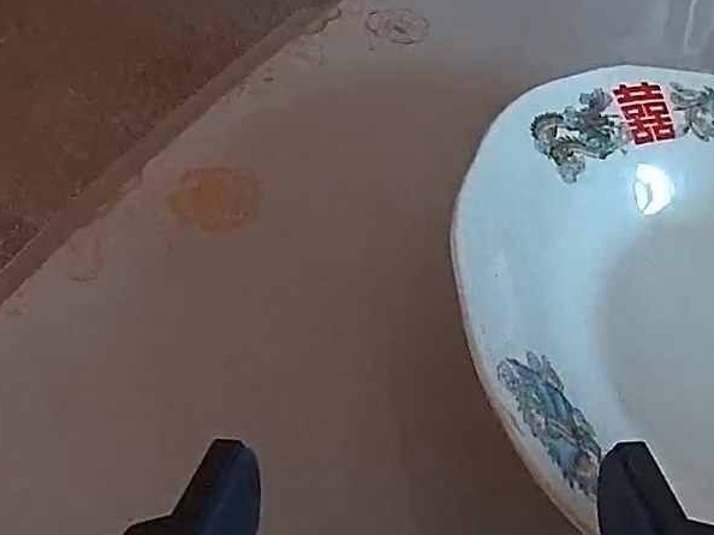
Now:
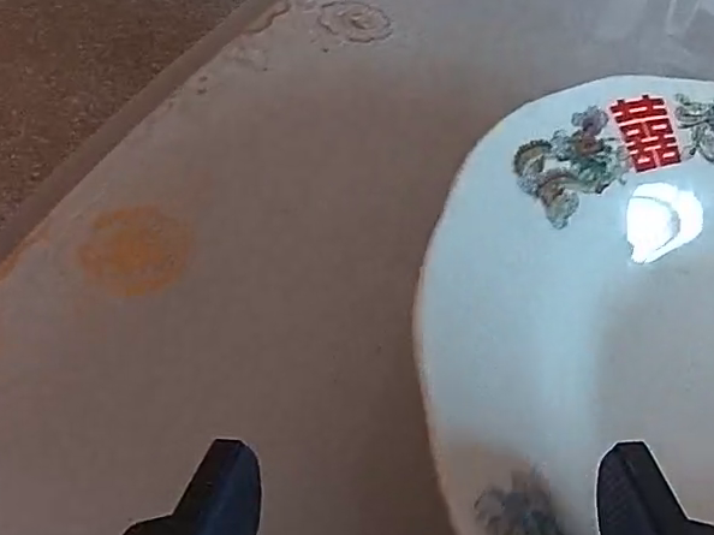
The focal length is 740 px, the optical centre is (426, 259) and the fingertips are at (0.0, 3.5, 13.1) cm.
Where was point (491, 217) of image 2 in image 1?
[513, 165]
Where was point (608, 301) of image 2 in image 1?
[613, 245]
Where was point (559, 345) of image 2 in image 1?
[571, 280]
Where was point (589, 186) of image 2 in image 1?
[595, 152]
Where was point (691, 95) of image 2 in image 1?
[685, 84]
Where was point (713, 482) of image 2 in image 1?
[702, 413]
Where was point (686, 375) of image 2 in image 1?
[681, 313]
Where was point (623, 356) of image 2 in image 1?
[626, 293]
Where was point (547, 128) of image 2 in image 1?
[559, 104]
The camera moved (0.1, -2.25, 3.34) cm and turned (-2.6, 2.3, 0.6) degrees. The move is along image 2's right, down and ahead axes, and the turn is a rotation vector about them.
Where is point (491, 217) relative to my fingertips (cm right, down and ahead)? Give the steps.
In image 1: (513, 165)
Lens distortion: small
Without the rotation = (513, 165) rotated by (2.6, -2.3, -0.6) degrees = (482, 130)
Parallax in y = 130 - 217 = -87 px
Pixels from centre = 130 - 259 = -129 px
Depth = (focal length * move down - pixels from centre * move ahead) / parallax = (740 * (-2.25) - (-129) * 3.34) / (-87) = (-1665 - (-430.86)) / (-87) = -1234.14 / (-87) = 14.2 cm
Right of the camera = (x - centre x) * depth / focal length = (491 - 426) * 14.2 / 740 = 1.2 cm
Down from the camera = (y - centre y) * depth / focal length = (217 - 259) * 14.2 / 740 = -0.8 cm
From the fingertips = (right, down, depth) - fingertips = (1.2, -0.8, 14.2) - (0.0, 3.5, 13.1) = (1.2, -4.3, 1.1) cm
Between the fingers? no
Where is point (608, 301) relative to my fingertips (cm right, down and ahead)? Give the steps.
In image 1: (613, 245)
Lens distortion: small
Without the rotation = (613, 245) rotated by (2.6, -2.3, -0.6) degrees = (582, 210)
Parallax in y = 210 - 301 = -91 px
Pixels from centre = 210 - 259 = -49 px
Depth = (focal length * move down - pixels from centre * move ahead) / parallax = (740 * (-2.25) - (-49) * 3.34) / (-91) = (-1665 - (-163.66)) / (-91) = -1501.34 / (-91) = 16.5 cm
Right of the camera = (x - centre x) * depth / focal length = (608 - 426) * 16.5 / 740 = 4.1 cm
Down from the camera = (y - centre y) * depth / focal length = (301 - 259) * 16.5 / 740 = 0.9 cm
From the fingertips = (right, down, depth) - fingertips = (4.1, 0.9, 16.5) - (0.0, 3.5, 13.1) = (4.1, -2.6, 3.4) cm
Between the fingers? no
